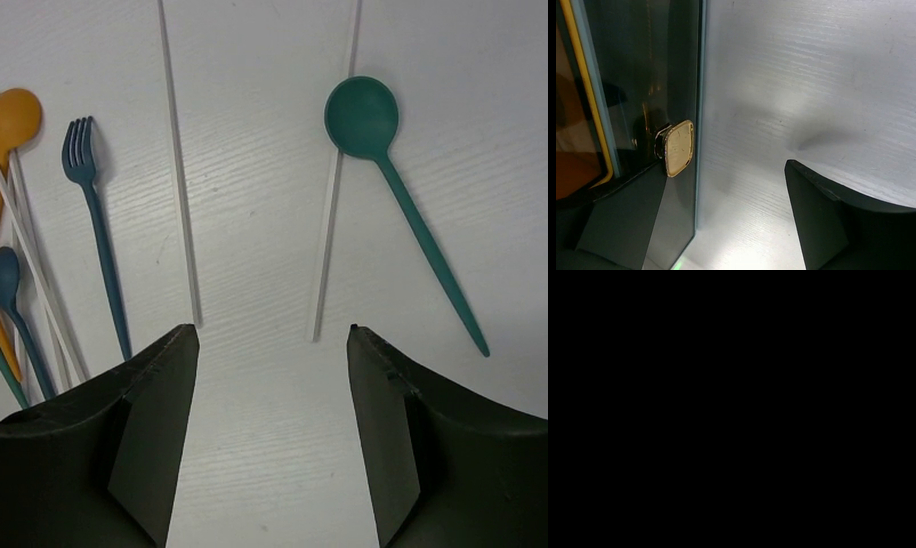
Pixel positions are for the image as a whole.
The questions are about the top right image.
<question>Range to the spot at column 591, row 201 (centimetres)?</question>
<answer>approximately 7.6 cm</answer>
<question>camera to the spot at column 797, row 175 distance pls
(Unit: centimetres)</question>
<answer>approximately 12.3 cm</answer>
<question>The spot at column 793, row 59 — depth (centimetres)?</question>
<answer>approximately 12.6 cm</answer>
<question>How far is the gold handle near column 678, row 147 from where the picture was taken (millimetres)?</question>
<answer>approximately 140 mm</answer>
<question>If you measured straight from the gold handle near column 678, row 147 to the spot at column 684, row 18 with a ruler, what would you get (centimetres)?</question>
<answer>approximately 7.6 cm</answer>
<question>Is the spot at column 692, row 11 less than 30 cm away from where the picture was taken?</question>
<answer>yep</answer>
